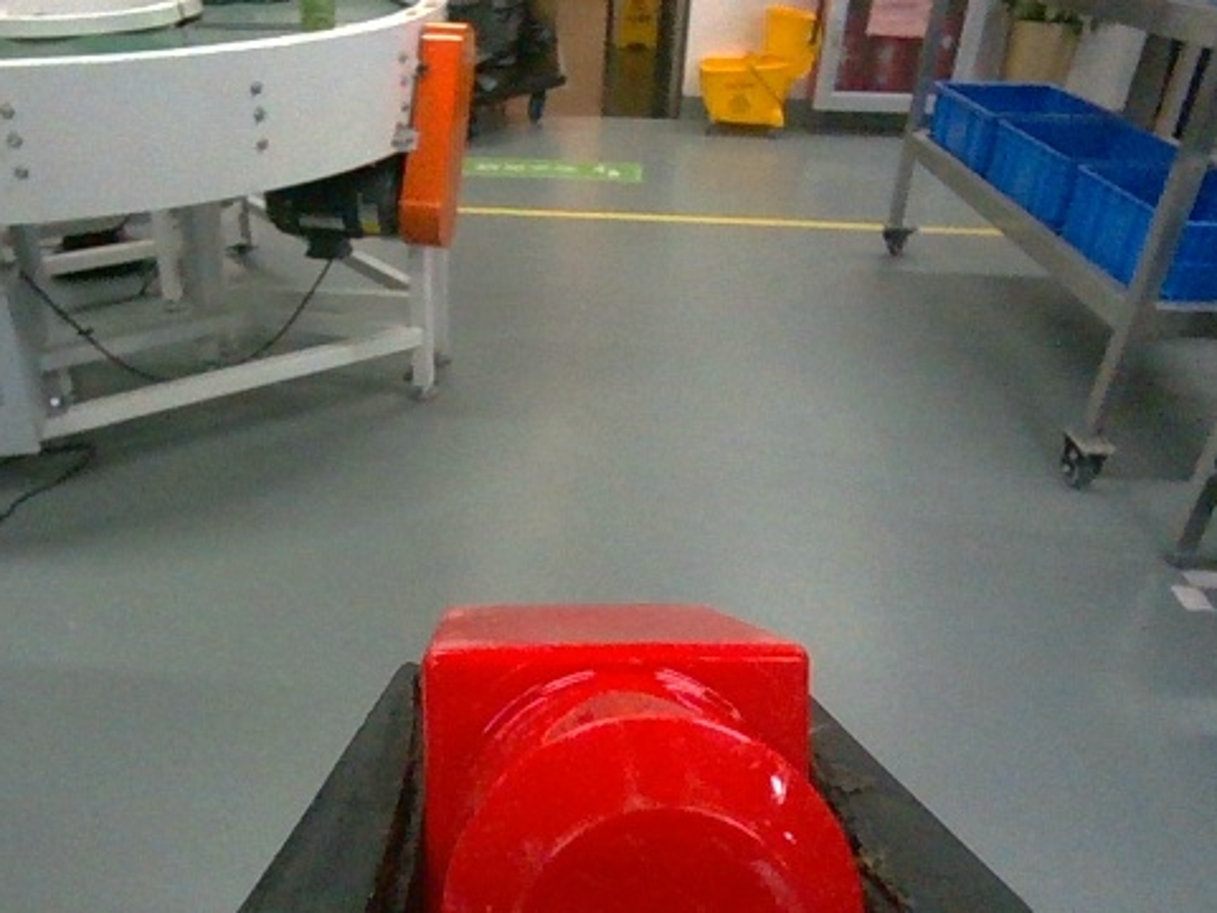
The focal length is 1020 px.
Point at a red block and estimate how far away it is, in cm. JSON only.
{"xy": [642, 886], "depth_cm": 6.3}
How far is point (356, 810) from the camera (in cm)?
7.6
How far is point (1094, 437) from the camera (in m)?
2.045
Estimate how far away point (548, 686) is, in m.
0.080
